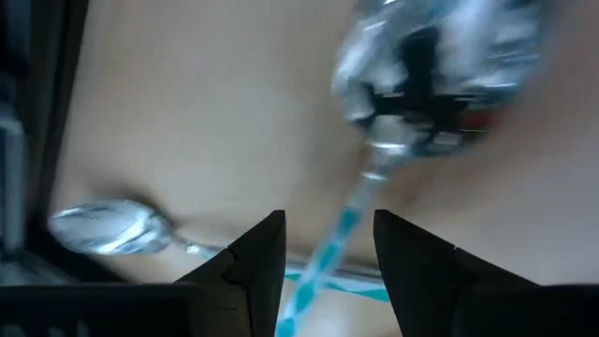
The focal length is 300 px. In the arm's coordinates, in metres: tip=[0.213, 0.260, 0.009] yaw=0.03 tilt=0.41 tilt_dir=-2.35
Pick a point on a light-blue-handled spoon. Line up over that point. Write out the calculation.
Light-blue-handled spoon: pixel (339, 245)
Spot straight below the gripper: (339, 198)
Offset right in the picture ≈ 0.003 m
Offset up in the picture ≈ -0.017 m
Picture right, in the arm's axes = (cos(yaw), sin(yaw)) = (cos(0.03), sin(0.03)) = (1.000, 0.030)
Picture up, in the arm's axes = (-sin(yaw), cos(yaw)) = (-0.030, 1.000)
Move = offset right × picture right + offset up × picture up = 0.003 × (1.000, 0.030) + (-0.017) × (-0.030, 1.000) = (0.004, -0.017) m
New position = tip + move = (0.213, 0.260) + (0.004, -0.017) = (0.217, 0.243) m
Distance to move = √(0.004² + (-0.017)²) = 0.017 m
Lined up before moving (within 0.02 m)? 0.017 < 0.02, so yes
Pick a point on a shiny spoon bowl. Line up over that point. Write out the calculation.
Shiny spoon bowl: pixel (106, 227)
Spot straight below the gripper: (339, 198)
Offset right in the picture ≈ -0.111 m
Offset up in the picture ≈ -0.030 m
Picture right, in the arm's axes = (cos(yaw), sin(yaw)) = (cos(0.03), sin(0.03)) = (1.000, 0.030)
Picture up, in the arm's axes = (-sin(yaw), cos(yaw)) = (-0.030, 1.000)
Move = offset right × picture right + offset up × picture up = -0.111 × (1.000, 0.030) + (-0.030) × (-0.030, 1.000) = (-0.110, -0.033) m
New position = tip + move = (0.213, 0.260) + (-0.110, -0.033) = (0.103, 0.227) m
Distance to move = √((-0.110)² + (-0.033)²) = 0.115 m
Lined up before moving (within 0.02 m)? 0.115 ≥ 0.02, so no
